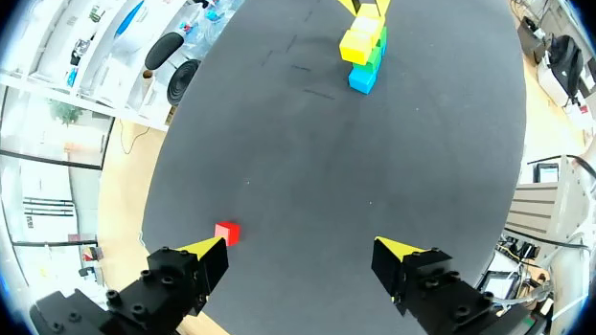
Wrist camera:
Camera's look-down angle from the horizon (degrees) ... 72
